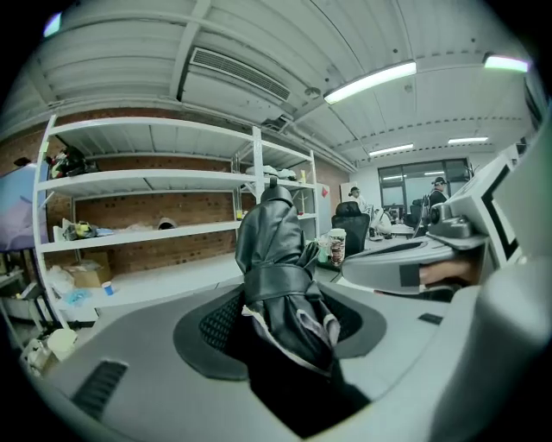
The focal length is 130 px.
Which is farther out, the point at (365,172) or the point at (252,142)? point at (365,172)
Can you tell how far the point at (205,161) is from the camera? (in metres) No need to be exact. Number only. 1.4
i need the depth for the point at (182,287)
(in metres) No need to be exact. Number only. 0.8
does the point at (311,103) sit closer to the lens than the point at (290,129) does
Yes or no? yes
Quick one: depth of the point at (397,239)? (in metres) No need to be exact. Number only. 3.4
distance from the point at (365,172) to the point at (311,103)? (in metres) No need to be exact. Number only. 4.1
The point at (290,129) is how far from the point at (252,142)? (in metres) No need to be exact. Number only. 1.3
